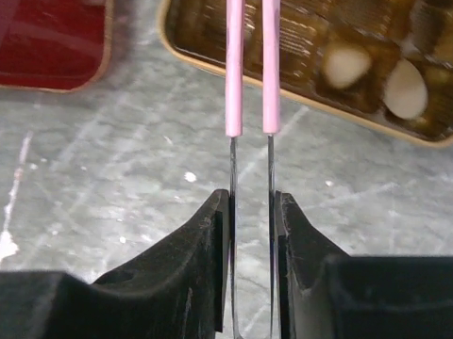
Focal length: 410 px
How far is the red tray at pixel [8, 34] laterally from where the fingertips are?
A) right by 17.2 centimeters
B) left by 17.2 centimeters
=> B
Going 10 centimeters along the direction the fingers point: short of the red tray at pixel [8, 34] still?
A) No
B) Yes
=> B
